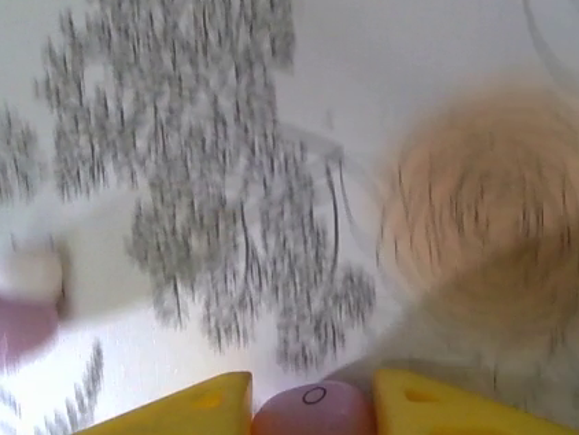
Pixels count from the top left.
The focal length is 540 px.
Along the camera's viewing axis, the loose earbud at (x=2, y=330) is 103 millimeters out.
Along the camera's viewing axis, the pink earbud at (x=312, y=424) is 85 millimeters out.
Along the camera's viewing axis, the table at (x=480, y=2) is 83 millimeters out.
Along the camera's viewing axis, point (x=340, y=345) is 97 millimeters out.
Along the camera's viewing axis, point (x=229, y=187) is 99 millimeters out.
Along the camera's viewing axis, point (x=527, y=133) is 83 millimeters out.
